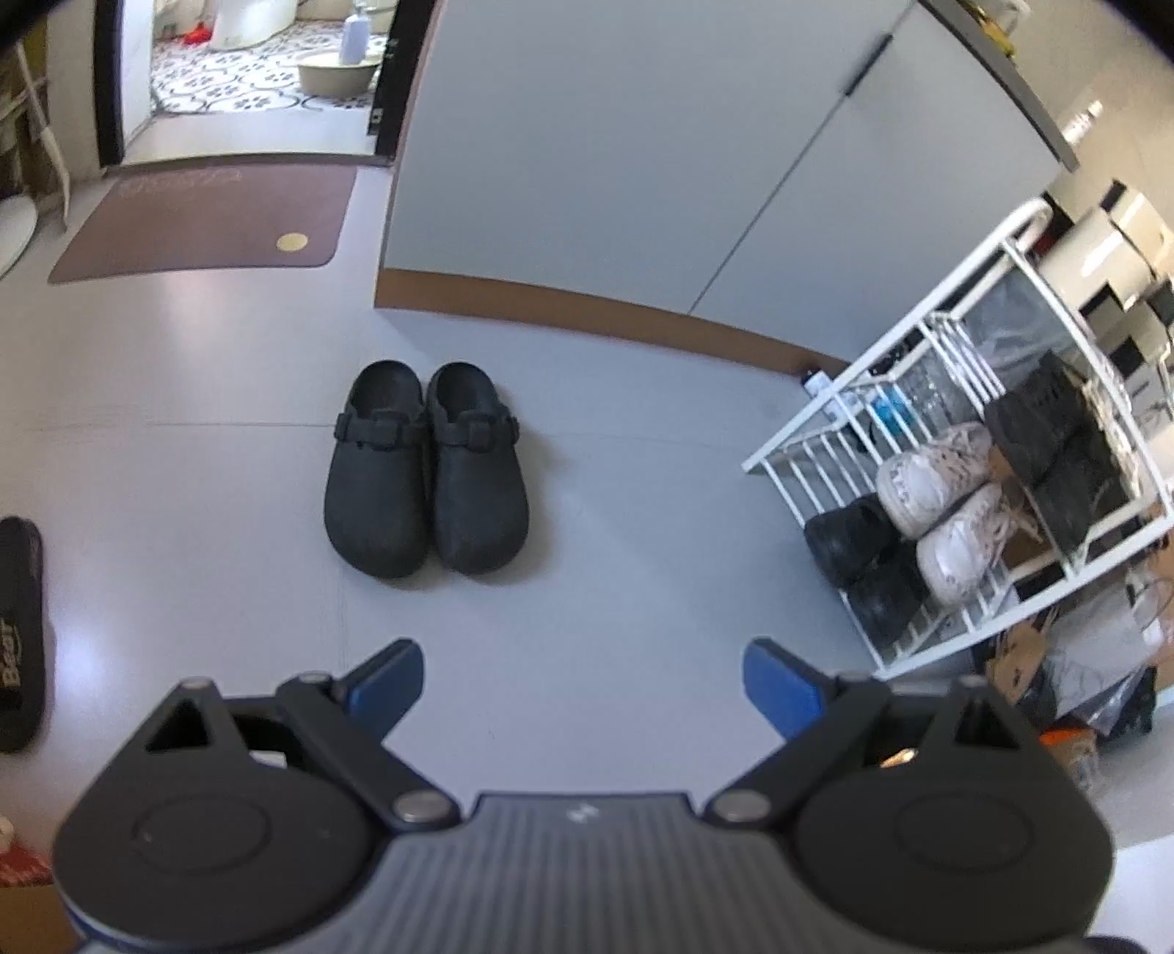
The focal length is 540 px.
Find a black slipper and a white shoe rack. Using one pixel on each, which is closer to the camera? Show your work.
Black slipper: pixel (478, 492), depth ≈ 58.6 cm
White shoe rack: pixel (821, 461), depth ≈ 91.9 cm
Comparison: 58.6 < 91.9
Answer: black slipper
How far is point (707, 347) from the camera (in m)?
0.93
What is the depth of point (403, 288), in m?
0.71
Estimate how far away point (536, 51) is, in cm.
42.1
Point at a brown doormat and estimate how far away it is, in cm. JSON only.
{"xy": [218, 216], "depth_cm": 71.4}
